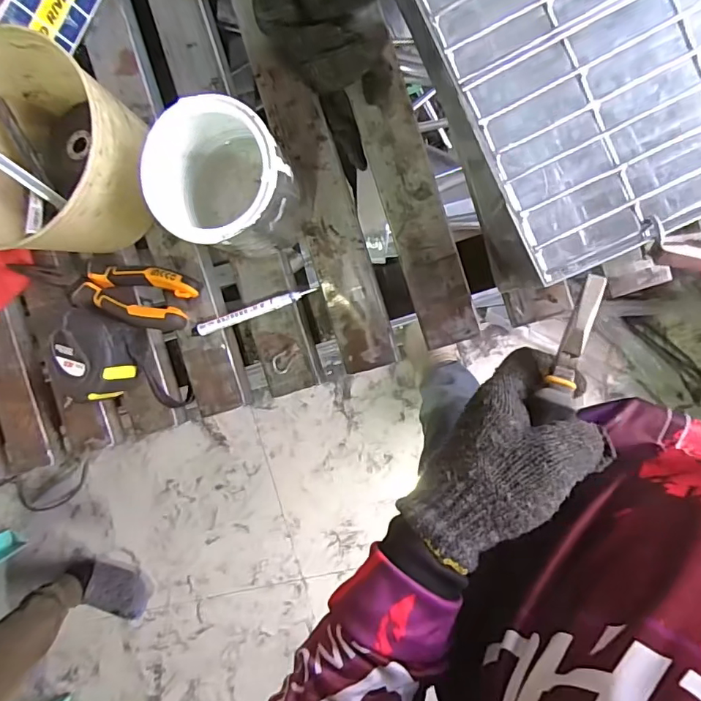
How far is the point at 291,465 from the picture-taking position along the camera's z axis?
137.9cm

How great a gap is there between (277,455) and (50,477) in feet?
2.55

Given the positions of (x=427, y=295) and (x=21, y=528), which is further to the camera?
(x=21, y=528)

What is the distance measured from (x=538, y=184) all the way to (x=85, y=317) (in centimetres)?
39.1

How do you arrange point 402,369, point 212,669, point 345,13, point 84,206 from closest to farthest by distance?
point 84,206
point 345,13
point 402,369
point 212,669

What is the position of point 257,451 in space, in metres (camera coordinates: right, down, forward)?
(-0.263, 0.286, 1.402)

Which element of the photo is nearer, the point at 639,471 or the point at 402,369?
the point at 639,471

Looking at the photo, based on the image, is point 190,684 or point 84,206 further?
point 190,684

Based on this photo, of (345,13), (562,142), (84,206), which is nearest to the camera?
(562,142)

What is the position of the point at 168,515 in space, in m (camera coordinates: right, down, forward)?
(-0.530, 0.481, 1.435)

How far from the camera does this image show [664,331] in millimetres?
1170

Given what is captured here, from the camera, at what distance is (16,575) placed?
1.56 meters

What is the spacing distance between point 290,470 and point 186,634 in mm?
614

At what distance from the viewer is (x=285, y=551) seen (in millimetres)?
1395

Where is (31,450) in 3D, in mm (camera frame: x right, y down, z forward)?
(-321, 101, 496)

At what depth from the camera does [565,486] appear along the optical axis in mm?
261

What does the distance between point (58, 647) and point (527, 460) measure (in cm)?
176.0

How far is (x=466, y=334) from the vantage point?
427 mm

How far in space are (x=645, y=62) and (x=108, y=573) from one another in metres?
1.70

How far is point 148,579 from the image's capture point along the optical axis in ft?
4.83

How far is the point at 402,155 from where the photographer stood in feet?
1.39

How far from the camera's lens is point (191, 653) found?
4.864 ft

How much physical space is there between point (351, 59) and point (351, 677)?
0.43 m
